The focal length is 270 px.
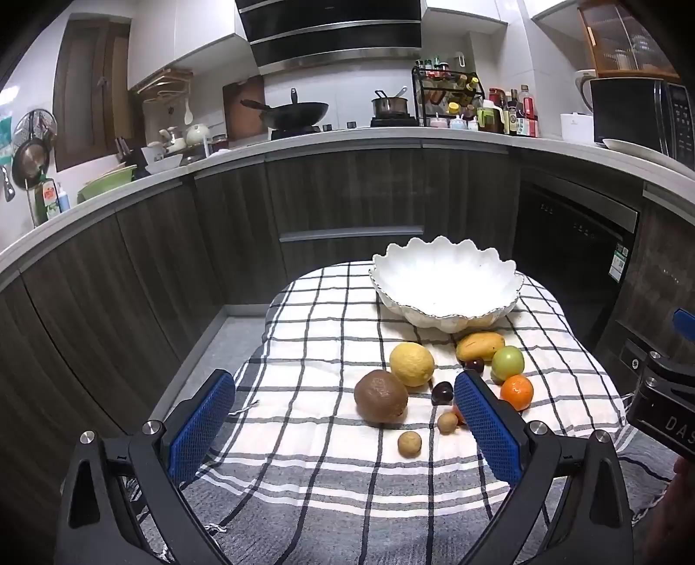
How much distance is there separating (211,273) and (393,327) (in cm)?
104.6

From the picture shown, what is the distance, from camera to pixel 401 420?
0.287 m

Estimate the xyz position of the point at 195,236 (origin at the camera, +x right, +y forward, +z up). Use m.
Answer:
(-0.666, 1.039, 0.266)

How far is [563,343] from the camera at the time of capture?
0.338 meters

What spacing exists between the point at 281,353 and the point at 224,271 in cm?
94.1

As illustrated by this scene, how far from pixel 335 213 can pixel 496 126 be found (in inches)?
33.96

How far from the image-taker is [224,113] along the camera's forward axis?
4.015 ft

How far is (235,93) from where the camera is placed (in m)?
1.155

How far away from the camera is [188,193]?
959mm

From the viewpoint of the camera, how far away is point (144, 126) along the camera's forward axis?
3.311ft

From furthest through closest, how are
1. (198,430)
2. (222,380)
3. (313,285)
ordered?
(313,285)
(222,380)
(198,430)

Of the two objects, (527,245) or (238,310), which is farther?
(238,310)

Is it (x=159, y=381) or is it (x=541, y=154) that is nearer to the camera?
(x=541, y=154)

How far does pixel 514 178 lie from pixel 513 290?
28.52 inches

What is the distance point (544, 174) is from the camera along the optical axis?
0.631 meters

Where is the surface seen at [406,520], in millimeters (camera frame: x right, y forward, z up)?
(59, 181, -210)

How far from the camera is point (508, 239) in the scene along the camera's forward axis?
972 mm
